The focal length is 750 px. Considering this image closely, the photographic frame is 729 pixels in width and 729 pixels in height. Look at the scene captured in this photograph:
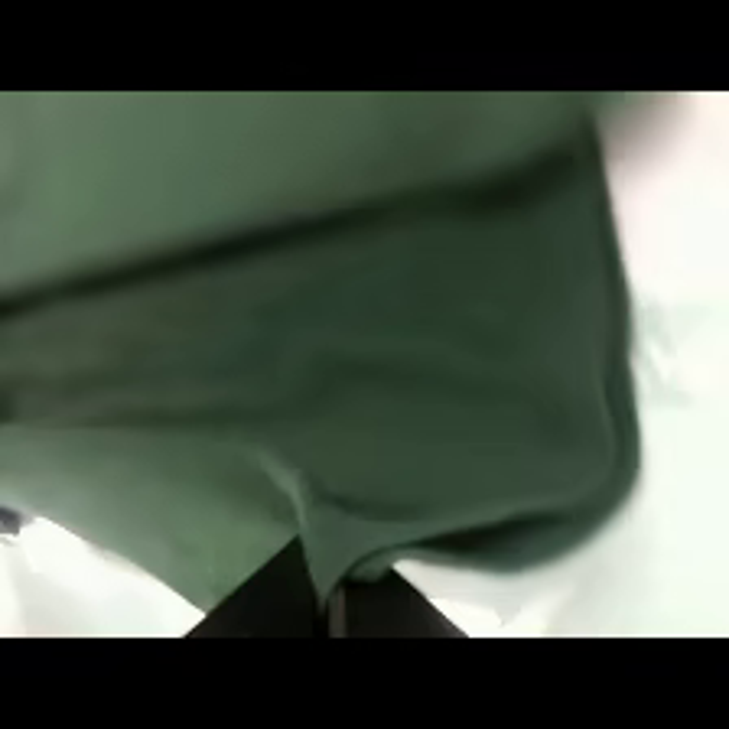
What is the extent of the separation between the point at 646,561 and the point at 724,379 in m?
0.064

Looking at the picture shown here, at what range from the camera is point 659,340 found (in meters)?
0.209

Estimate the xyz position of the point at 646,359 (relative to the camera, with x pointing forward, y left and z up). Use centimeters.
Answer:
(21.4, -9.4, 1.3)

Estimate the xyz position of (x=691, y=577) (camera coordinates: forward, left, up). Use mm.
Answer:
(221, -111, -51)

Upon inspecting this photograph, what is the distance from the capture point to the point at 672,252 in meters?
0.200

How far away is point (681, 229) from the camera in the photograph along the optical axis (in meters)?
0.196

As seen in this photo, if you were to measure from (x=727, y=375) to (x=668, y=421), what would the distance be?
2.1 cm

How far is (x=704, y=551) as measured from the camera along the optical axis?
0.710 ft

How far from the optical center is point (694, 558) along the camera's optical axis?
0.219 meters

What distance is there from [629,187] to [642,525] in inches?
3.96

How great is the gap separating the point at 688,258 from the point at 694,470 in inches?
2.35

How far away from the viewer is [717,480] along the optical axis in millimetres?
208

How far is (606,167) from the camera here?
20.5cm

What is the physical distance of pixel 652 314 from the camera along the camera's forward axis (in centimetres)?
20.8

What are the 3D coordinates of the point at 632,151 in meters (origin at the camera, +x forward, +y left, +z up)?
(0.199, -0.084, 0.068)

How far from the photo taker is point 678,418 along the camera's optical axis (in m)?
0.212
